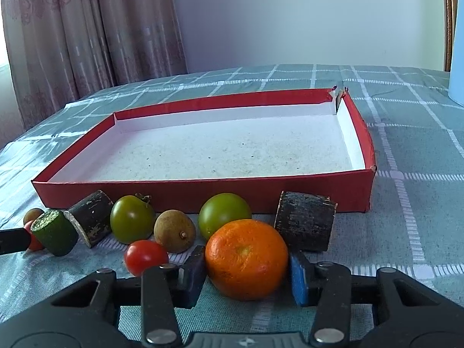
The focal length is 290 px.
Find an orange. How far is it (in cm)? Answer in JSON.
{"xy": [245, 254], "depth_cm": 13.5}
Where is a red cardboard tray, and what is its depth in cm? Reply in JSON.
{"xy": [256, 146], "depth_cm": 29.7}
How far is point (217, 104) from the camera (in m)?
0.360
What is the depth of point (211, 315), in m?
0.138
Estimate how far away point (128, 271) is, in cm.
17.4
